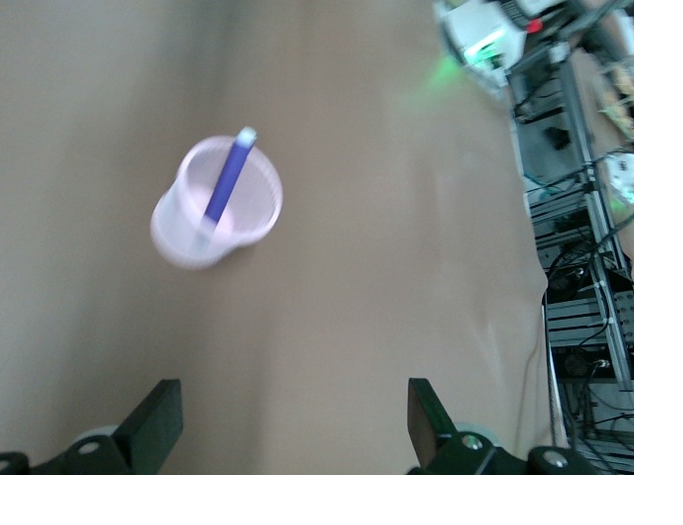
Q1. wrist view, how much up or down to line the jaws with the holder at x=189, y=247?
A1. 1.6 in up.

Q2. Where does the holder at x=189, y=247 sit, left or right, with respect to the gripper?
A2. Left.

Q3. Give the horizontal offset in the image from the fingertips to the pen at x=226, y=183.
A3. 2.5 in to the left.

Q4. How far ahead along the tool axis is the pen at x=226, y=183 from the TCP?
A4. 5.8 in.

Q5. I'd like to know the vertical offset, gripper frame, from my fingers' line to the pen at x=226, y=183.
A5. 3.8 in up.

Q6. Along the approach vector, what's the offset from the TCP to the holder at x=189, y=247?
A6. 7.5 in.

